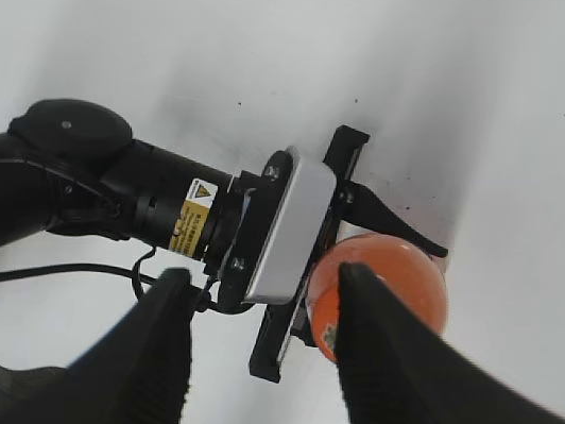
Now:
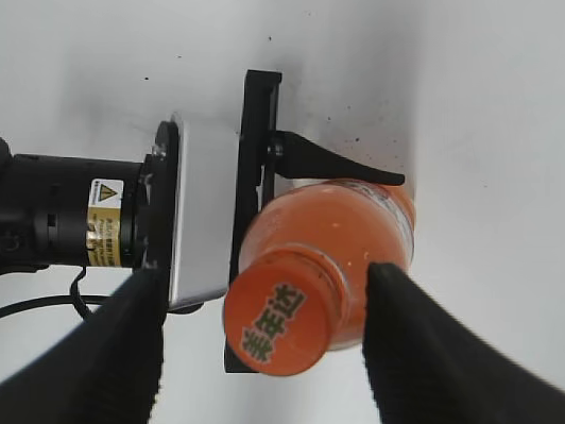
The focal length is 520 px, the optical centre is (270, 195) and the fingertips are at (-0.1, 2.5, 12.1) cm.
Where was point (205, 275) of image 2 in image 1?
[279, 282]
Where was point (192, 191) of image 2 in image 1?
[290, 212]
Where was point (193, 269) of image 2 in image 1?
[272, 274]
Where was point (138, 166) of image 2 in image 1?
[230, 178]
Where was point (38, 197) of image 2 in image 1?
[148, 179]
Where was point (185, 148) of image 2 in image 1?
[295, 177]
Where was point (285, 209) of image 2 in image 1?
[359, 248]
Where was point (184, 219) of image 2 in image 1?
[277, 233]
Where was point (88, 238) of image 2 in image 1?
[176, 225]
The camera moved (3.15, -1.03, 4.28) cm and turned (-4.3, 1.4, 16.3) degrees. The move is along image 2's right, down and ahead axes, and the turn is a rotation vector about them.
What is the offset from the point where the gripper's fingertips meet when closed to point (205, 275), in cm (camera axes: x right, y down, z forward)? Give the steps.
Match in image 1: (279, 282)
Lens distortion: small
Without the rotation = (279, 282) rotated by (4.3, -1.4, -16.3) degrees = (285, 239)
Shift in x = 285 - 205 = 80 px
Pixels from centre = 285 - 270 = 15 px
Depth = (focal length · move right - pixels from centre · move ahead) / shift = (520 · 3.15 - 15 · 4.28) / 80 = (1638 - 64.2) / 80 = 1573.8 / 80 = 19.7 cm
Right of the camera = (x - centre x) · depth / focal length = (205 - 270) · 19.7 / 520 = -2.5 cm
Down from the camera = (y - centre y) · depth / focal length = (275 - 195) · 19.7 / 520 = 3.0 cm
Offset = (right, down, depth) - fingertips = (-2.5, 3.0, 19.7) - (-0.1, 2.5, 12.1) = (-2.4, 0.5, 7.6) cm
Between the fingers? no
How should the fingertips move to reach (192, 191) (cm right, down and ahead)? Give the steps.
Match in image 1: (290, 212)
Lens distortion: small
Without the rotation = (290, 212) rotated by (4.3, -1.4, -16.3) degrees = (276, 169)
Shift in x = 276 - 192 = 84 px
Pixels from centre = 276 - 270 = 6 px
Depth = (focal length · move right - pixels from centre · move ahead) / shift = (520 · 3.15 - 6 · 4.28) / 84 = (1638 - 25.68) / 84 = 1612.32 / 84 = 19.2 cm
Right of the camera = (x - centre x) · depth / focal length = (192 - 270) · 19.2 / 520 = -2.9 cm
Down from the camera = (y - centre y) · depth / focal length = (191 - 195) · 19.2 / 520 = -0.1 cm
Offset = (right, down, depth) - fingertips = (-2.9, -0.1, 19.2) - (-0.1, 2.5, 12.1) = (-2.8, -2.6, 7.1) cm
Between the fingers? no
